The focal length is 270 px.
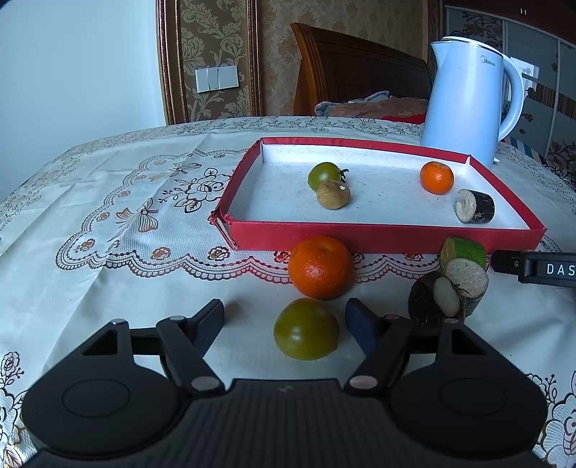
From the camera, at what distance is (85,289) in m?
0.174

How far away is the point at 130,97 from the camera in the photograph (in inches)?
28.24

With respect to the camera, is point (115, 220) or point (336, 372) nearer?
point (336, 372)

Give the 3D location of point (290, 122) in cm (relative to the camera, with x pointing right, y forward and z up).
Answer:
(1.3, 56.9, 26.5)

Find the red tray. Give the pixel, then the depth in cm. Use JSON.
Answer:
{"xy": [382, 236], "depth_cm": 19.4}

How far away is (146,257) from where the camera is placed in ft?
0.692

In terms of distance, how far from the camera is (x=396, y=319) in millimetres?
98

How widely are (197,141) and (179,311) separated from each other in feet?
1.272

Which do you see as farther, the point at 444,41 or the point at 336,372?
the point at 444,41

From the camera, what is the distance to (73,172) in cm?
39.9

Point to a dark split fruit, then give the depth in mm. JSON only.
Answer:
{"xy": [428, 301], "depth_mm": 133}

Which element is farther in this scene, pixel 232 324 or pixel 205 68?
pixel 205 68

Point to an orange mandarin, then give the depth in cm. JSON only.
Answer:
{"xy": [319, 267], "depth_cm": 16.3}

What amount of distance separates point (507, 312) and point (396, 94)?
1.915m

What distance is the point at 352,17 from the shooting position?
1.189 metres

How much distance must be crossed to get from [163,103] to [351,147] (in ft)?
2.434

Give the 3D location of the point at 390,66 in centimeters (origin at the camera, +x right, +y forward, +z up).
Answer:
(73.9, 148.8, 120.9)

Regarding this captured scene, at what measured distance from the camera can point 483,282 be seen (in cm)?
13.9

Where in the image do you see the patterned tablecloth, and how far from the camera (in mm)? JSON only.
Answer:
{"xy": [119, 216], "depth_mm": 266}

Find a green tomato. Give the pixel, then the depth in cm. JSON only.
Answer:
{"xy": [306, 328], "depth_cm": 13.0}

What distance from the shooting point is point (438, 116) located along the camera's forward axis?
377 mm

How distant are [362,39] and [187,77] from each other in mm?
1146
